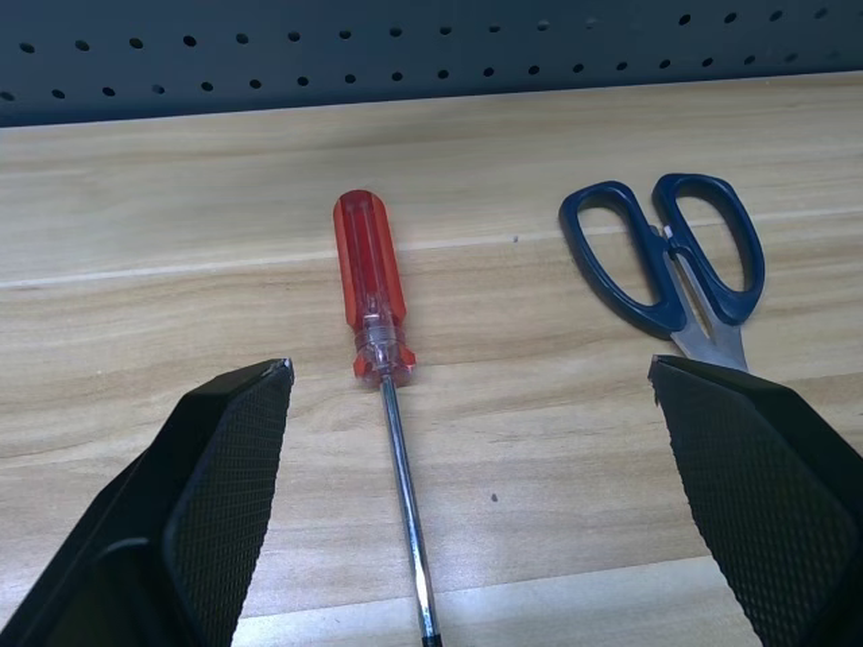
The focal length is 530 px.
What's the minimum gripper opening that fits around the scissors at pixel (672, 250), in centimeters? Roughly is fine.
Best guess: 9 centimeters.
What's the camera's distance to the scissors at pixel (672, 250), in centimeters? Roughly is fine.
24 centimeters.
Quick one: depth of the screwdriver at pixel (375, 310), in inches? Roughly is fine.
Its depth is about 8 inches.
